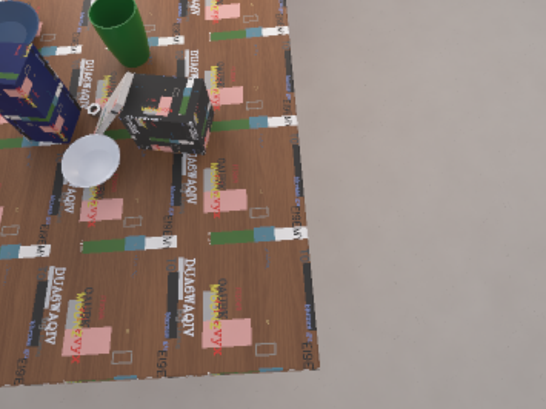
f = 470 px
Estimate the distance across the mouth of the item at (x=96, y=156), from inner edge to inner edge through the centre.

8.3cm.

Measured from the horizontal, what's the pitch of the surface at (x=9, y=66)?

0°.

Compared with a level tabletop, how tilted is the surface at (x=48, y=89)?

90°.

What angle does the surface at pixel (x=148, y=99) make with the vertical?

90°.

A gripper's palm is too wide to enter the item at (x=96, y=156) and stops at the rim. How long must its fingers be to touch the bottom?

1.7cm.

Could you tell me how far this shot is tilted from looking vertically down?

22°.

